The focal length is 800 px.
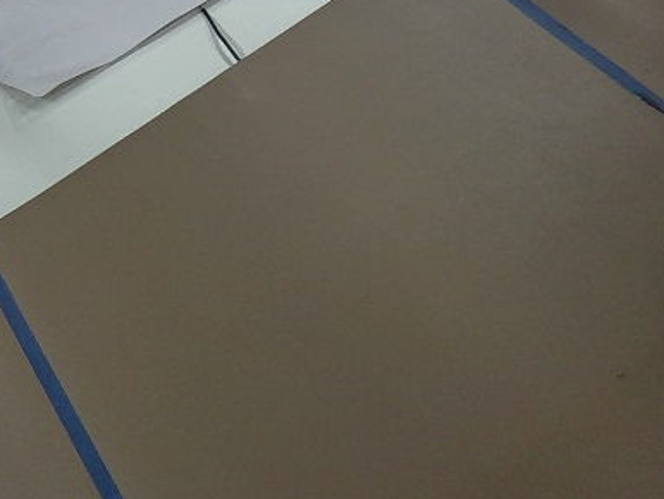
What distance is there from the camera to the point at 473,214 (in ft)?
1.628

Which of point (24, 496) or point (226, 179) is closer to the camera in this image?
point (24, 496)

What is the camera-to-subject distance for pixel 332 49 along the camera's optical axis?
0.564 metres

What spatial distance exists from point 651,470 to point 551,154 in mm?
192

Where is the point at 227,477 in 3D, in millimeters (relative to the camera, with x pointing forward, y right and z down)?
(442, -57, 124)

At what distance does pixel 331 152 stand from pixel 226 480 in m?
0.216

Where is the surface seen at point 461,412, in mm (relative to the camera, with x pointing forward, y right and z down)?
(445, 69, 87)

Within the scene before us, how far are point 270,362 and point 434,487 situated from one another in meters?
0.113

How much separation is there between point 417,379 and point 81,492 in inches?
7.78

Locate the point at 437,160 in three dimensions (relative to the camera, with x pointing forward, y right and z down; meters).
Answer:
(0.515, 0.067, -0.057)

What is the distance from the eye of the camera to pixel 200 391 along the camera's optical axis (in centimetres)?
46.5

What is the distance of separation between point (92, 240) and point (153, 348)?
91 mm

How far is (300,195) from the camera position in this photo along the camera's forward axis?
51.5 cm

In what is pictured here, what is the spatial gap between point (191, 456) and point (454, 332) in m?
0.163

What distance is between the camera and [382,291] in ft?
1.575

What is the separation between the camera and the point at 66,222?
0.526 metres

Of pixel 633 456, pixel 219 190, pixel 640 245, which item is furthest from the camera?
pixel 219 190

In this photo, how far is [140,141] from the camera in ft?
1.797

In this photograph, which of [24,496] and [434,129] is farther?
[434,129]

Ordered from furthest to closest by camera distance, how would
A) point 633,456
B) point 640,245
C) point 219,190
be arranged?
point 219,190 > point 640,245 > point 633,456

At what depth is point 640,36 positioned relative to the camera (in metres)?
0.539

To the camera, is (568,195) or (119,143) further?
(119,143)

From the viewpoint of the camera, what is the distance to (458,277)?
0.479 meters
